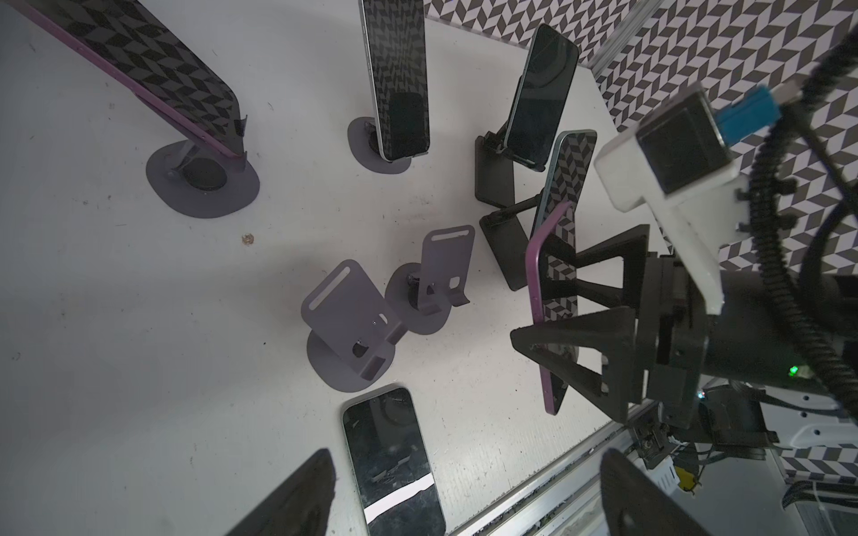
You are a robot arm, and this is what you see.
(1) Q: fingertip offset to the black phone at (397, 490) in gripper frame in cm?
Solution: 5.8 cm to the left, 21.4 cm down, 11.8 cm forward
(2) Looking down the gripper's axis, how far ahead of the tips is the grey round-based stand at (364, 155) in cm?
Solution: 36.3 cm
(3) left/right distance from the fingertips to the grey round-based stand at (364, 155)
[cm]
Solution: 11.8 cm to the left
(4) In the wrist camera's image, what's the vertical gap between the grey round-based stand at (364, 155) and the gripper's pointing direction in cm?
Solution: 5.5 cm up
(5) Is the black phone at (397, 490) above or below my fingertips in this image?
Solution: below
